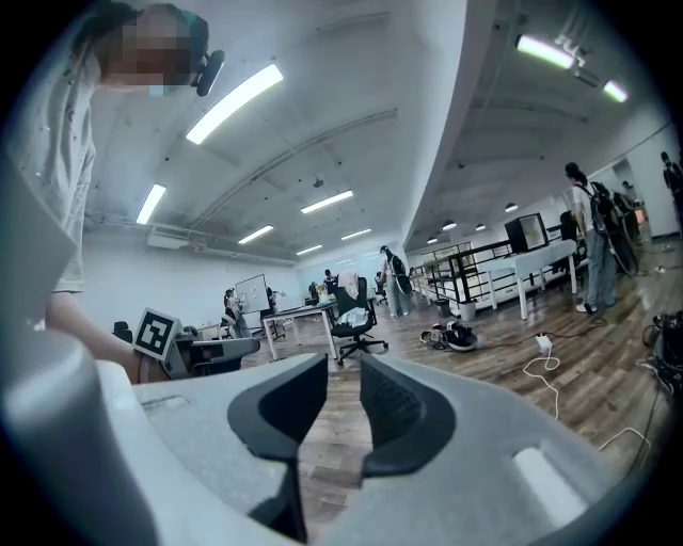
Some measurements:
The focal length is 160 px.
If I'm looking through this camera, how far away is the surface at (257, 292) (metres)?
3.92 m

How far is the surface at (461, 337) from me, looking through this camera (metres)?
1.43 m

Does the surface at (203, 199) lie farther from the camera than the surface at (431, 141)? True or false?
True

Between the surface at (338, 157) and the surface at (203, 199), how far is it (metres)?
3.17 m

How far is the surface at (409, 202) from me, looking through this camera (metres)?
3.75 m

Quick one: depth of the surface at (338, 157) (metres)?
3.08 m

